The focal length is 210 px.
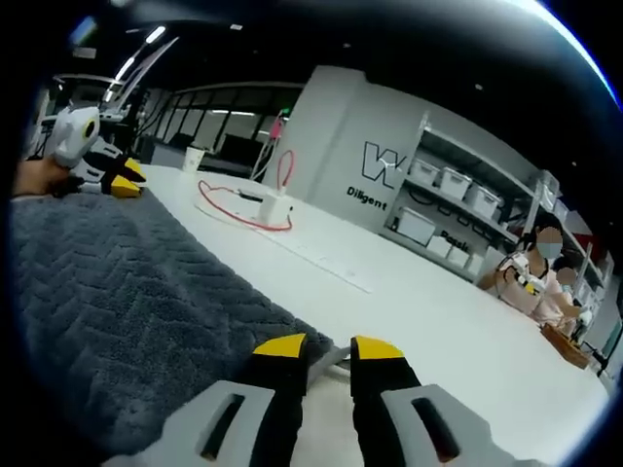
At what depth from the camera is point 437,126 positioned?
203.3 centimetres

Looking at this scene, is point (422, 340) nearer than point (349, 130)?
Yes

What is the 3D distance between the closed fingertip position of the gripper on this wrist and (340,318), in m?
0.06

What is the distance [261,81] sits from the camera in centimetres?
299.4

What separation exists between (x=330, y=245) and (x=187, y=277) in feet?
1.01

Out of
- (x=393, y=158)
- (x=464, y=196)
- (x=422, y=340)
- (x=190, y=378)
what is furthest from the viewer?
(x=393, y=158)

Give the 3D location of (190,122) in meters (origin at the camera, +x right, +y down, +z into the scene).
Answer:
(-3.321, -3.008, 3.657)

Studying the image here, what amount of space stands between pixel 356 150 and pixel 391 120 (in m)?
0.64

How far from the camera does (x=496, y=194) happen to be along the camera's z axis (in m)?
1.86

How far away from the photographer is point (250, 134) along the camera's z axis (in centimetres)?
329.9

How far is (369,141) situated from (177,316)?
8.778 ft

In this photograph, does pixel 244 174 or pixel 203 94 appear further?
pixel 203 94

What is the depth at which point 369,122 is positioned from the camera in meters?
2.28

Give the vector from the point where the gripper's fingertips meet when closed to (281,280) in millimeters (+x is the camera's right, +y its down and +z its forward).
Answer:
(-55, -16, 82)

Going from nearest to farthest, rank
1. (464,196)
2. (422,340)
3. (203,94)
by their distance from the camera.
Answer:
(422,340)
(464,196)
(203,94)

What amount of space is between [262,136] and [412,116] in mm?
2532

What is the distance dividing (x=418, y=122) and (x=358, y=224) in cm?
158.5

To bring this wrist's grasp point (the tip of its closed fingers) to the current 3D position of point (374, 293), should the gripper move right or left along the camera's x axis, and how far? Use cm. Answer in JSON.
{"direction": "right", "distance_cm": 5.8}

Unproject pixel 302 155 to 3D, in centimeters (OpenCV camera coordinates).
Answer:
(-27.2, -111.1, 243.6)

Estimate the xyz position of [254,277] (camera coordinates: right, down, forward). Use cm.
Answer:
(-6.7, 3.4, 19.1)

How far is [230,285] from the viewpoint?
135mm

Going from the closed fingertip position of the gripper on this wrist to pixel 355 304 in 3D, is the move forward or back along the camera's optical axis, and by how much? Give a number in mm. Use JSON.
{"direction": "forward", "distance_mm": 97}

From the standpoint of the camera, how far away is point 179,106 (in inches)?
145.92

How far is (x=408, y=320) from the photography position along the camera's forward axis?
230 millimetres

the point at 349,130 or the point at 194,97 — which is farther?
the point at 194,97

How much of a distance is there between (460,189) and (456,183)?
0.07 m

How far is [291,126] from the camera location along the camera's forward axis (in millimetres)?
2397
